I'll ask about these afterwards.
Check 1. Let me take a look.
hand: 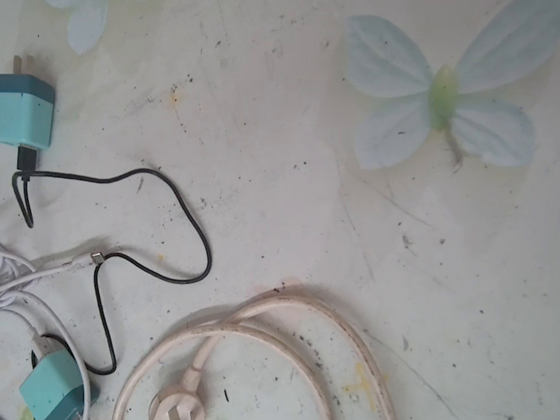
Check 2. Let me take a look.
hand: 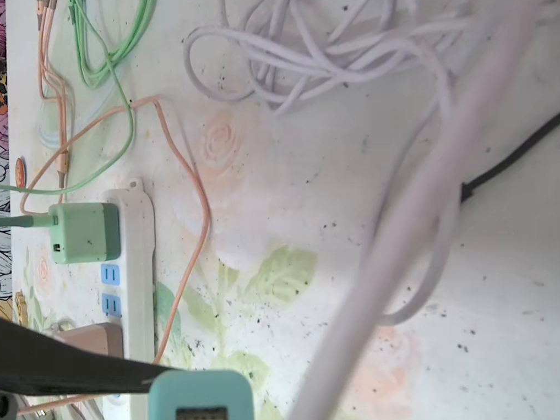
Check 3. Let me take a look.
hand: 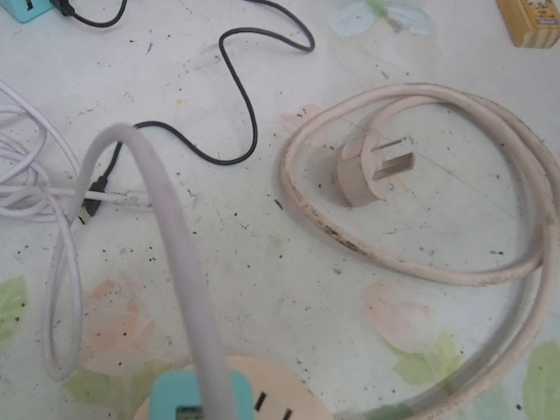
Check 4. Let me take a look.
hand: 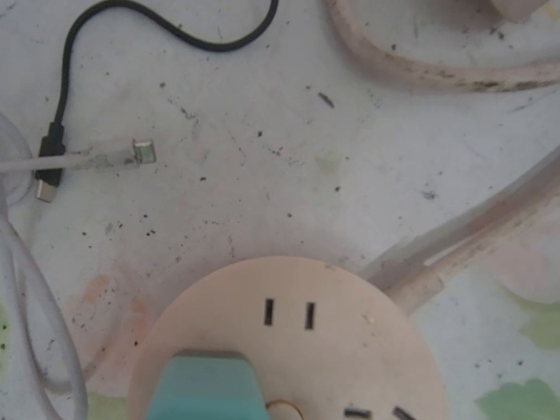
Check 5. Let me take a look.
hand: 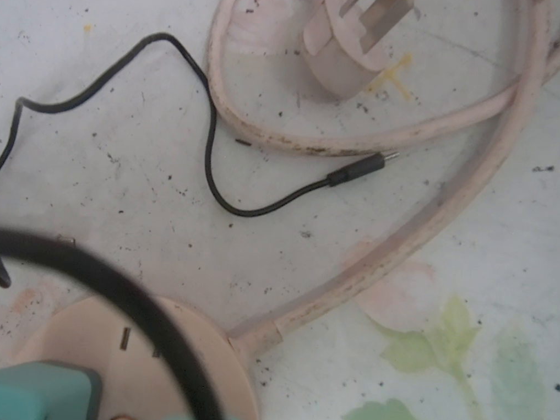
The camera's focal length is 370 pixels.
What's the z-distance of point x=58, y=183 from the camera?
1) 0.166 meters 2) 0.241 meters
1) 0.166 meters
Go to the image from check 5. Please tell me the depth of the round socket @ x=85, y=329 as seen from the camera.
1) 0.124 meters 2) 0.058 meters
1) 0.124 meters
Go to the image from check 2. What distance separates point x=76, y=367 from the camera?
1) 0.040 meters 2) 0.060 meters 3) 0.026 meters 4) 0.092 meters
4) 0.092 meters
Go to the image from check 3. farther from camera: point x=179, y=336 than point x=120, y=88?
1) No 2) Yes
1) No
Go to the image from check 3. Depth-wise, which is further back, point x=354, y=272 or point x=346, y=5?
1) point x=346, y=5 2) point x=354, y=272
1) point x=346, y=5
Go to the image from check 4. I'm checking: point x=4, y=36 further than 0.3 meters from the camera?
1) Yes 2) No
2) No
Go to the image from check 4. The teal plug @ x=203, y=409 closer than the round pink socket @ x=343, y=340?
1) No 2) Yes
2) Yes
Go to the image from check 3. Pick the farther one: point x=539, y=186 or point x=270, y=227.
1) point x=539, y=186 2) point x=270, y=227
1) point x=539, y=186
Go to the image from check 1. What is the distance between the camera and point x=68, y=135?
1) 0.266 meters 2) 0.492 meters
1) 0.266 meters
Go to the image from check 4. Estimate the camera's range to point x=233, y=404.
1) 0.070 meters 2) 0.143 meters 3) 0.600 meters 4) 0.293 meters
1) 0.070 meters
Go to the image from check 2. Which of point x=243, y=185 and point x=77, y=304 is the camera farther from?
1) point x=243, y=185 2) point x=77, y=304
2) point x=77, y=304
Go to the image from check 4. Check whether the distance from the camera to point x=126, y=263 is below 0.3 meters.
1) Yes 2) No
1) Yes
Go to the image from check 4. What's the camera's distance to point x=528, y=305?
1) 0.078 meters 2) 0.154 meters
2) 0.154 meters
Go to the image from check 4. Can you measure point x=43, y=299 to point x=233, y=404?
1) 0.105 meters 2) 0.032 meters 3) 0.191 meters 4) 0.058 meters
1) 0.105 meters
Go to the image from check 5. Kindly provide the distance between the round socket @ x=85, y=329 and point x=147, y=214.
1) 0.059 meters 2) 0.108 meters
1) 0.059 meters
